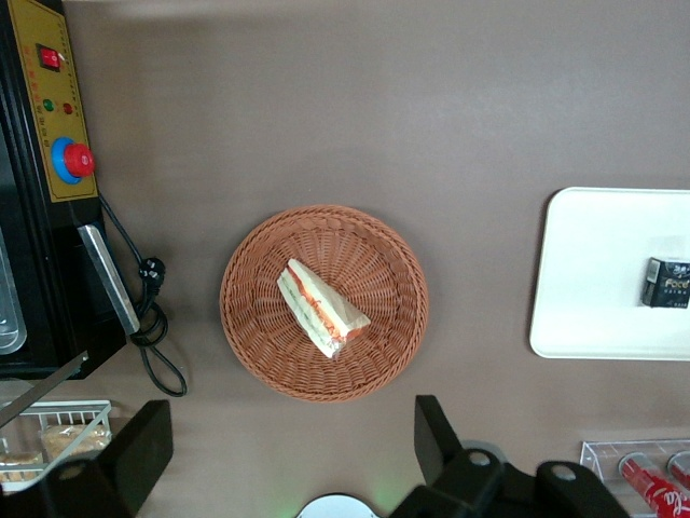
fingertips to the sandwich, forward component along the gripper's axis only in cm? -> 37.3 cm
